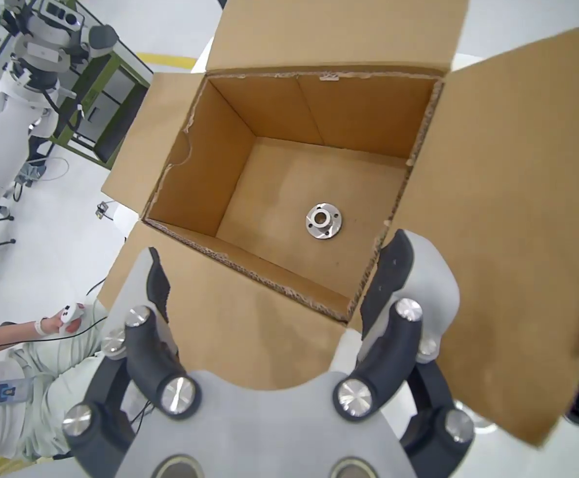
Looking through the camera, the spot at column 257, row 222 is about 16 inches away.
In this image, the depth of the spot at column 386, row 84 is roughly 9 inches.
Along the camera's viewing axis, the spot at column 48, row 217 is 76 inches out.
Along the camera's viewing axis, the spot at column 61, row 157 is 83 inches out.
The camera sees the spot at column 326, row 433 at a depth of 2 inches.
